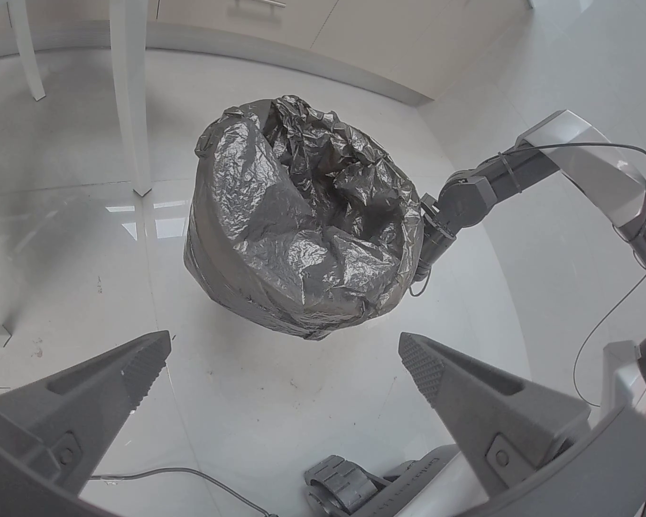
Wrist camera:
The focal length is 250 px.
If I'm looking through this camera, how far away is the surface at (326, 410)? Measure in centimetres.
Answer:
42.0 centimetres.
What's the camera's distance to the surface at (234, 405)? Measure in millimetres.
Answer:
Looks like 340 millimetres.
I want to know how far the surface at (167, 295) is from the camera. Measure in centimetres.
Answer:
It's 33.1 centimetres away.
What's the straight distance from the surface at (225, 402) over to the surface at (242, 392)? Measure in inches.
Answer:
Roughly 1.2 inches in a straight line.
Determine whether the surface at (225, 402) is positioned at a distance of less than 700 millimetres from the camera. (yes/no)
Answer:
Yes
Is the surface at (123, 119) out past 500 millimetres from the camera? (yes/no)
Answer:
No
